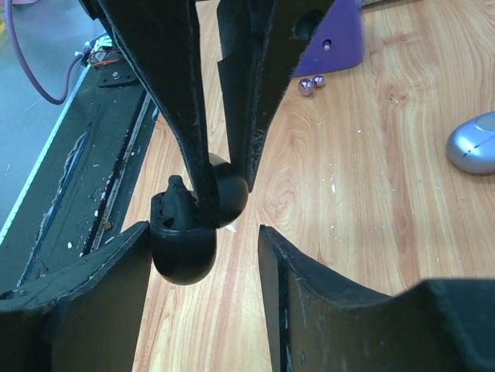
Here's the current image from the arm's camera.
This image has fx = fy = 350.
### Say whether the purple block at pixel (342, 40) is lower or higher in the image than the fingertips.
higher

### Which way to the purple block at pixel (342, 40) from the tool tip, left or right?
right

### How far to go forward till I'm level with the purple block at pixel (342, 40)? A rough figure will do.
0.27 m

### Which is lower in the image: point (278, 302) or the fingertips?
point (278, 302)

